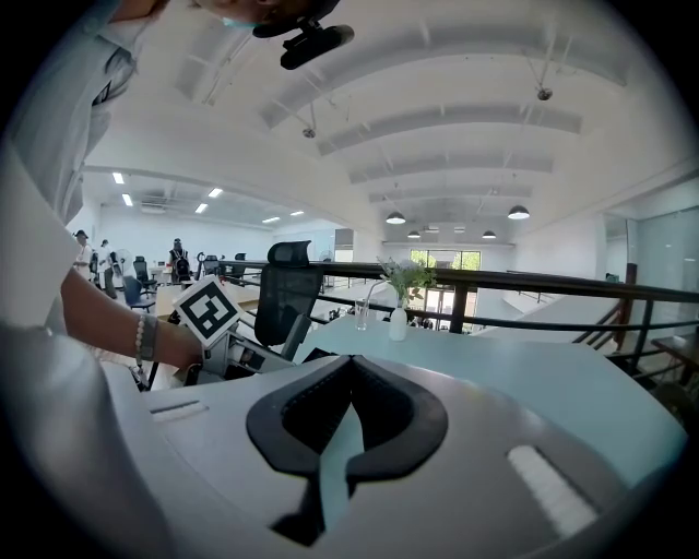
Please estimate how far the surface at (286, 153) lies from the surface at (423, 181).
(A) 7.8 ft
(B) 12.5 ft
B
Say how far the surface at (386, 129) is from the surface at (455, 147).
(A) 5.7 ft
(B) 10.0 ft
A
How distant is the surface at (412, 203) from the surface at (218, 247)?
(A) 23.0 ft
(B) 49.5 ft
A
